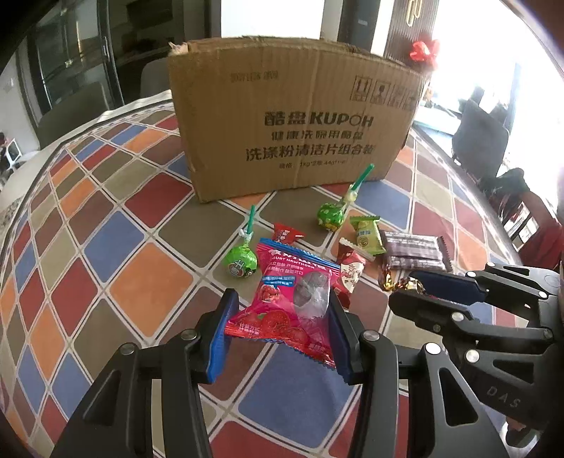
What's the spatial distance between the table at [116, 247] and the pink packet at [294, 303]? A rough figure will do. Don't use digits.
one hundred ninety-five millimetres
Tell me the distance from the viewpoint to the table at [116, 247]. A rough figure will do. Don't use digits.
one hundred eighty millimetres
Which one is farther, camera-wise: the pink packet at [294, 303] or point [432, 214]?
point [432, 214]
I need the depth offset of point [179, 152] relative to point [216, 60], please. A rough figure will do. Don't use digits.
one hundred seventy-one millimetres
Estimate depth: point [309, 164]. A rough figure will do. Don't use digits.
two hundred three millimetres
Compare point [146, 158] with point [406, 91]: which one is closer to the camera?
point [406, 91]
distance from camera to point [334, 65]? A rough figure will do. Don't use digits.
one hundred sixteen millimetres
